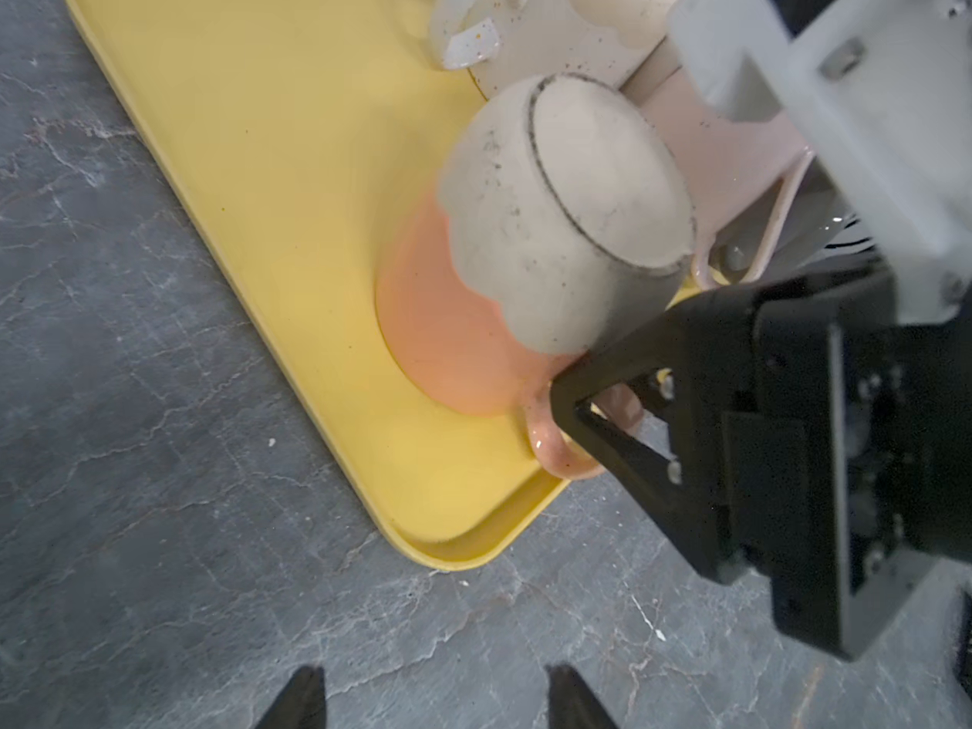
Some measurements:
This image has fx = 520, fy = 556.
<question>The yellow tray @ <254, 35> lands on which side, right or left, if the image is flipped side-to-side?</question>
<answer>right</answer>
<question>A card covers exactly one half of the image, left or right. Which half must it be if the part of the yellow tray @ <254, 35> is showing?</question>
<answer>right</answer>
